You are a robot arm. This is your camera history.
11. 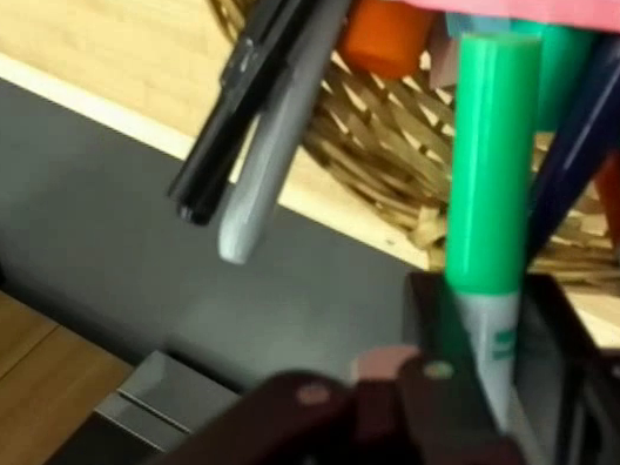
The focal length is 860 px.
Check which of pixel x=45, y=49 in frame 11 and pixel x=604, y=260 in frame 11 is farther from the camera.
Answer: Pixel x=45, y=49 in frame 11.
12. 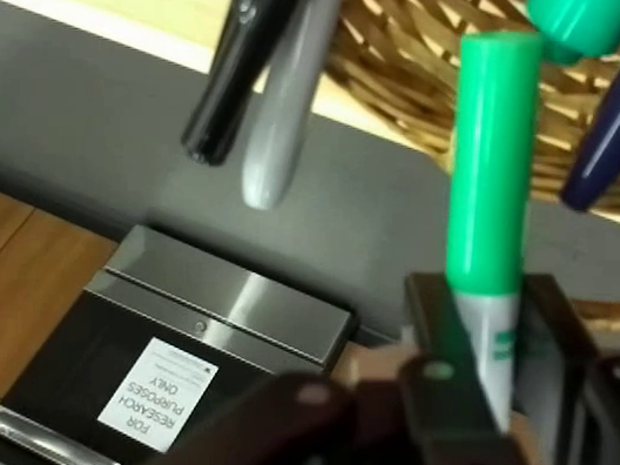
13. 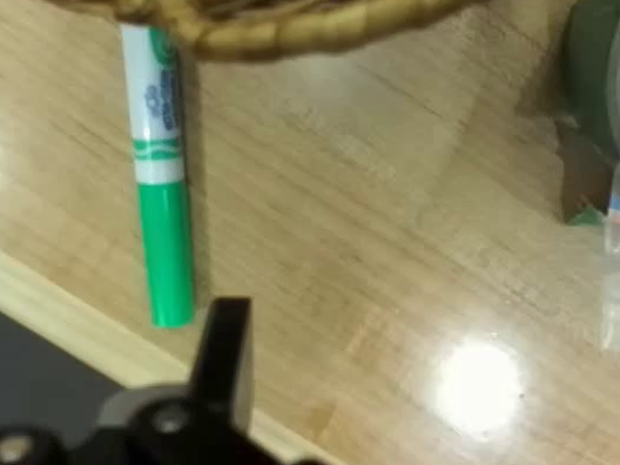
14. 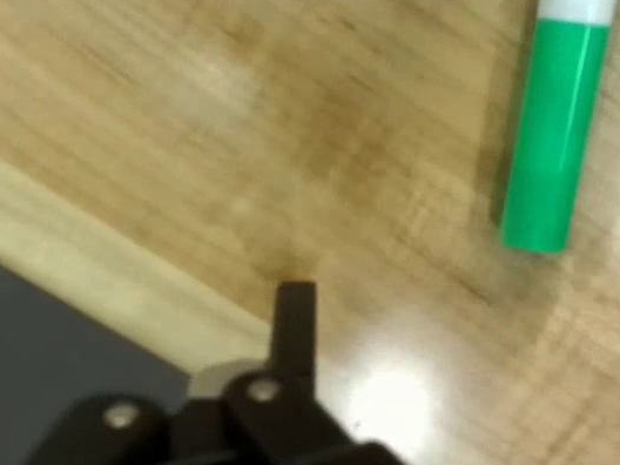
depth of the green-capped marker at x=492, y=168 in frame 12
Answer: 144 mm.
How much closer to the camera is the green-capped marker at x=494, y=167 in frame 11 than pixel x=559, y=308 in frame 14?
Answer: 51 mm.
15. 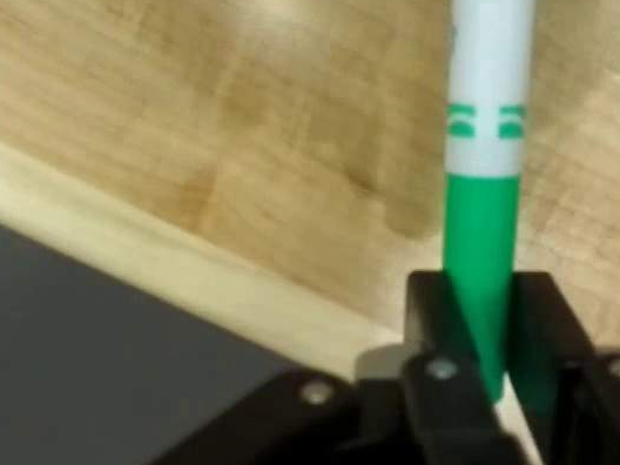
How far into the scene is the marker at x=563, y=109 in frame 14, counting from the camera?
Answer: 169 mm.
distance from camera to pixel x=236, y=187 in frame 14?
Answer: 188 mm.
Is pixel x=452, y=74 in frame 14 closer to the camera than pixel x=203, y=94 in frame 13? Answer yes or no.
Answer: Yes.
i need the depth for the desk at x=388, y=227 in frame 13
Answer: 266 mm.
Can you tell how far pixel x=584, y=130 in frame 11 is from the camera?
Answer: 155 mm.
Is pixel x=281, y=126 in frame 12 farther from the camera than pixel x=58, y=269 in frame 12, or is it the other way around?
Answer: Pixel x=58, y=269 in frame 12.
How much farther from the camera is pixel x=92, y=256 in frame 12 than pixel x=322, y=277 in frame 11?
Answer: 606 mm.
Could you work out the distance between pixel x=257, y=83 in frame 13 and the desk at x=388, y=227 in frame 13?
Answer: 59 mm.
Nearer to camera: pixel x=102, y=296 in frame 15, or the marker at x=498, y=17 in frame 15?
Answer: The marker at x=498, y=17 in frame 15.
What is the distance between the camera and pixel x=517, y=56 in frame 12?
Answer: 138 mm.
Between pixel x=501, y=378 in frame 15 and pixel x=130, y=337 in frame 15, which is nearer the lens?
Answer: Pixel x=501, y=378 in frame 15.
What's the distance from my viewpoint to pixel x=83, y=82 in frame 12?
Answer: 2240 mm.
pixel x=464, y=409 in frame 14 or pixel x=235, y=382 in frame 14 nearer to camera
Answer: Pixel x=235, y=382 in frame 14.
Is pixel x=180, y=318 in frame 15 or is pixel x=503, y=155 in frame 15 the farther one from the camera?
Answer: Pixel x=180, y=318 in frame 15.
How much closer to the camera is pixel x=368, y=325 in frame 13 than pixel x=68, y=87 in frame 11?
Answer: 182 mm.
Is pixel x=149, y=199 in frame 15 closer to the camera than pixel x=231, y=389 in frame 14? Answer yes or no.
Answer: No.
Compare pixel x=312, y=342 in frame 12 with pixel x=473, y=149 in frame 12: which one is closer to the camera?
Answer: Pixel x=473, y=149 in frame 12.
